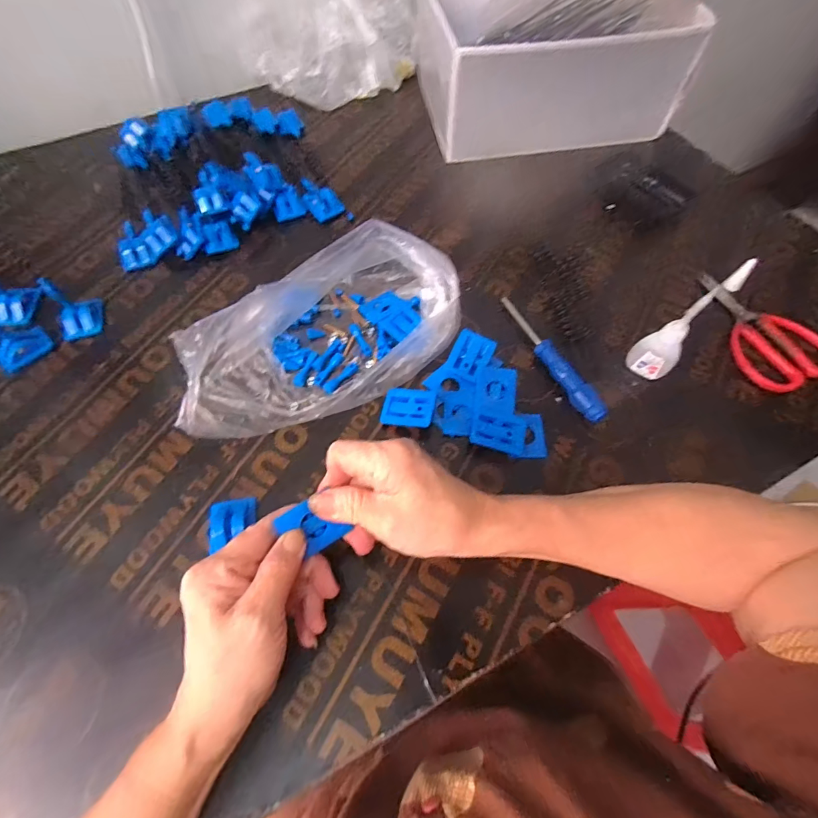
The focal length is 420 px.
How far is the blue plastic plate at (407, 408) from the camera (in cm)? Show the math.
Opposite edges: (381, 408), (435, 408)
Actual span parallel to the image plane ≈ 4.7 cm
Span in pixels = 435 - 381 = 54 px
Distance = focal length · actual span / span in pixels = 420 · 4.7 / 54 = 36.6 cm
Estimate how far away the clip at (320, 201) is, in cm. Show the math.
Opposite edges: (303, 178), (334, 219)
Actual span parallel to the image plane ≈ 6.1 cm
Span in pixels = √((334 - 303)² + (219 - 178)²) = 51 px
Distance = focal length · actual span / span in pixels = 420 · 6.1 / 51 = 50.2 cm
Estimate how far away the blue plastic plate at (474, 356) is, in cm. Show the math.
Opposite edges: (481, 335), (461, 376)
Actual span parallel to the image plane ≈ 4.2 cm
Span in pixels = √((481 - 461)² + (376 - 335)²) = 46 px
Distance = focal length · actual span / span in pixels = 420 · 4.2 / 46 = 38.3 cm
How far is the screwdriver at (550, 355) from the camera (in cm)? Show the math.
Opposite edges: (501, 302), (606, 416)
Actual span parallel to the image plane ≈ 14.5 cm
Span in pixels = √((606 - 501)² + (416 - 302)²) = 155 px
Distance = focal length · actual span / span in pixels = 420 · 14.5 / 155 = 39.3 cm
